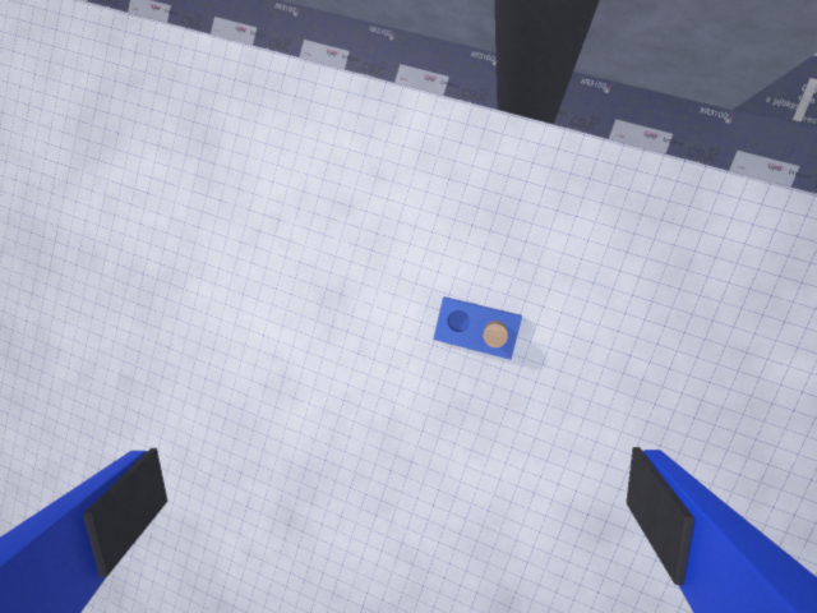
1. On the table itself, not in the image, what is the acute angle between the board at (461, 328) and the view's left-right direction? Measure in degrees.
13
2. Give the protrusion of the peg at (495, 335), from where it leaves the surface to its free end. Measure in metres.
0.022
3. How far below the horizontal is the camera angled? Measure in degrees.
78
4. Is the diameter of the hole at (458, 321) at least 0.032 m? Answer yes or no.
No.
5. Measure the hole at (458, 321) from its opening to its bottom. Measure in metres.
0.011
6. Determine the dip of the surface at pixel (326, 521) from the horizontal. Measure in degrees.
0
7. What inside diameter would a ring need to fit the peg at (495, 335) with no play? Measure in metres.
0.017
